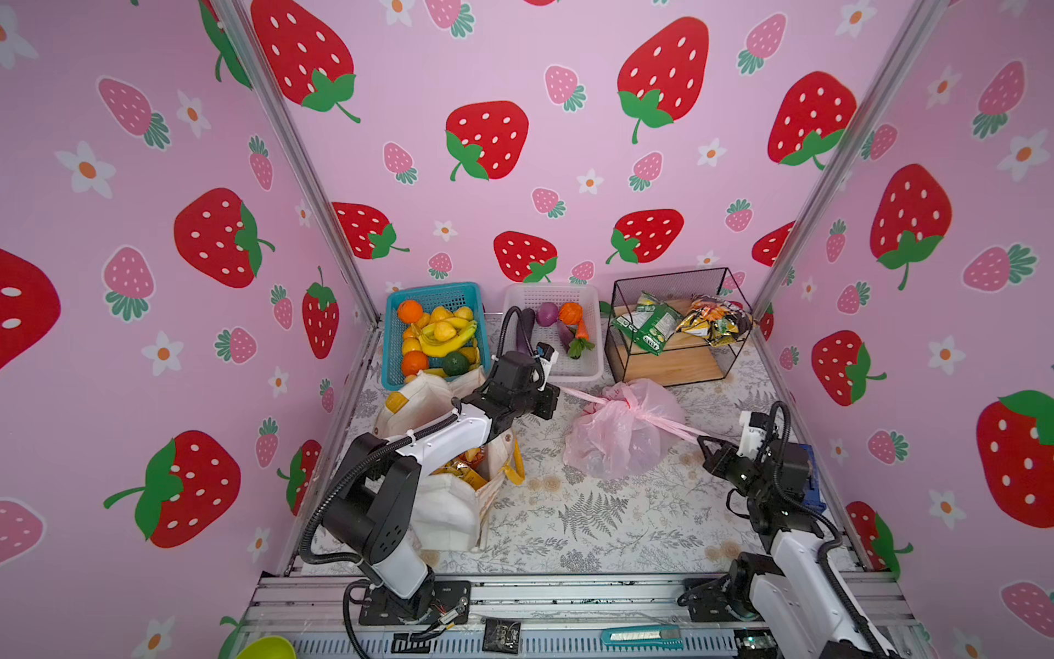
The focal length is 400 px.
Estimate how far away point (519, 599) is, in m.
0.768
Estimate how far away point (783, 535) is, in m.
0.588
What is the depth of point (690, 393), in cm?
106.4
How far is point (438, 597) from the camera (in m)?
0.753
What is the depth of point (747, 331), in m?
0.949
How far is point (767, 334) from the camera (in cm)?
122.7
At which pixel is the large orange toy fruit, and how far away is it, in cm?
(414, 360), 106.2 cm
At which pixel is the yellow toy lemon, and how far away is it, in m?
(444, 331), 1.085 m
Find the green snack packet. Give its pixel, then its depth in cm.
(651, 323), 93.9 cm
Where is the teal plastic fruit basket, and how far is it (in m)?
(472, 297), 1.177 m
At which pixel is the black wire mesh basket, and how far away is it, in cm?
(682, 328), 90.7 cm
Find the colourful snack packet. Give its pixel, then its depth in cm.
(720, 322), 92.4 cm
